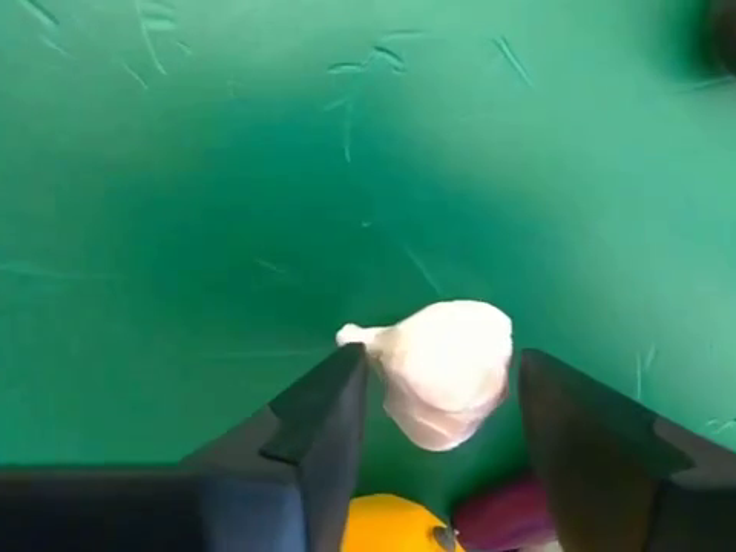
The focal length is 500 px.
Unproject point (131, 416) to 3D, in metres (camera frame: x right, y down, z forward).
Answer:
(-0.057, 0.034, 0.124)

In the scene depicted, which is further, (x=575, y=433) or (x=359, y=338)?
(x=359, y=338)

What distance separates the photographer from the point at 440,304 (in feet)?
0.364

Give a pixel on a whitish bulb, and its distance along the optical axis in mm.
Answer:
[437,370], 102 mm

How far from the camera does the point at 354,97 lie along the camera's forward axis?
0.340ft

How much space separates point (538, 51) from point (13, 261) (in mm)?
120

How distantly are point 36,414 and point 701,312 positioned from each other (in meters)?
0.168

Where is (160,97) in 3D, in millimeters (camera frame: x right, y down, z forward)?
(-41, -36, 102)

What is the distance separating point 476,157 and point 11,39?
9.3 centimetres

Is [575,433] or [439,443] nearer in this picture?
[575,433]

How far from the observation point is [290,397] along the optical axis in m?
0.078

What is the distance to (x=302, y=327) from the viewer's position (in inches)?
4.69

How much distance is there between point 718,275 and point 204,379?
0.132m

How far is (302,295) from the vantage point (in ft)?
0.383

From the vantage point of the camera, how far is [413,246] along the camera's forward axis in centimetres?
11.4

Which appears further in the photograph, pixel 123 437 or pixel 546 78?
pixel 123 437

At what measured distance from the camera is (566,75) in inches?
4.12

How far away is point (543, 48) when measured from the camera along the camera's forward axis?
0.103 m
